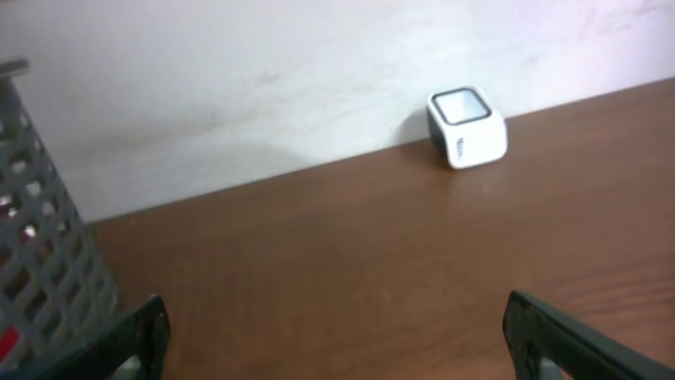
Are my finger tips less than 20 cm off from the grey crate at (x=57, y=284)? Answer yes or no.
no
